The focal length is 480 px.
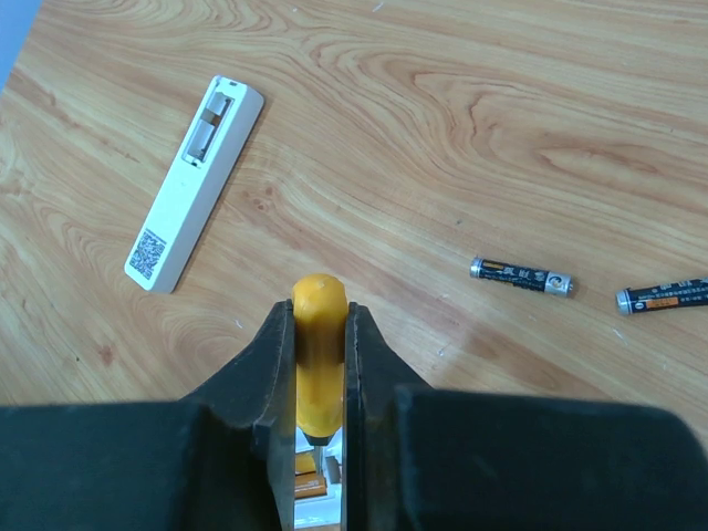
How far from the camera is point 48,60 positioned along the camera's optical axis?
0.458 metres

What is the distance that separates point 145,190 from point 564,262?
0.961 feet

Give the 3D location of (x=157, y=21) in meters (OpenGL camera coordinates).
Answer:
(-0.166, 0.206, -0.384)

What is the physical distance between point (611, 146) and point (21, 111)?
534mm

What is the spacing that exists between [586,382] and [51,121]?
1.605 ft

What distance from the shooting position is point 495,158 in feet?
0.782

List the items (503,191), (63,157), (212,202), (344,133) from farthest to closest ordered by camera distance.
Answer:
1. (63,157)
2. (212,202)
3. (344,133)
4. (503,191)

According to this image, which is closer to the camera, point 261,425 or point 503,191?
point 261,425

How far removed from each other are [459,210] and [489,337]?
64 millimetres

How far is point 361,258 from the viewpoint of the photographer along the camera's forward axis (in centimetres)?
26.1

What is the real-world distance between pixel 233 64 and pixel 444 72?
159mm

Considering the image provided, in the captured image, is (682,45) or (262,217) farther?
(262,217)

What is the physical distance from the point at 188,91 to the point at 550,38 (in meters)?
0.250

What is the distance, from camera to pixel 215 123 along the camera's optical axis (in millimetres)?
304

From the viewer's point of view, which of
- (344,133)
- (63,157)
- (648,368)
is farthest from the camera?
(63,157)

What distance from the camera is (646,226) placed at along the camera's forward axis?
20.5cm

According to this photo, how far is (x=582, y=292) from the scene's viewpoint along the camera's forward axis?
0.211 meters

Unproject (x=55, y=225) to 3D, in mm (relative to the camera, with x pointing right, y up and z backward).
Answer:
(-264, 36, -399)

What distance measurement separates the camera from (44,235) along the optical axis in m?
0.405

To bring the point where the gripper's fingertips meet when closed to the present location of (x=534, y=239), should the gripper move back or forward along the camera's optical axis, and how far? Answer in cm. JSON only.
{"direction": "forward", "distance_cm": 7.5}

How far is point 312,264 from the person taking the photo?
0.899 ft

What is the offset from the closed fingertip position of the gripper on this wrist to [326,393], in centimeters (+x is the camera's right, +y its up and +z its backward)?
(0.9, -2.0, 0.9)

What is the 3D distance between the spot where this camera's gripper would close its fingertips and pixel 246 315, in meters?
0.149

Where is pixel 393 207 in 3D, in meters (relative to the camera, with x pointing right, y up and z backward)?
(0.021, 0.031, -0.258)

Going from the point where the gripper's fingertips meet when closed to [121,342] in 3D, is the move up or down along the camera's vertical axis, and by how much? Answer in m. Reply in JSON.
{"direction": "down", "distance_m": 0.039}

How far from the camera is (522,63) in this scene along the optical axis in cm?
24.1

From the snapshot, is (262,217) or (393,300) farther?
(262,217)
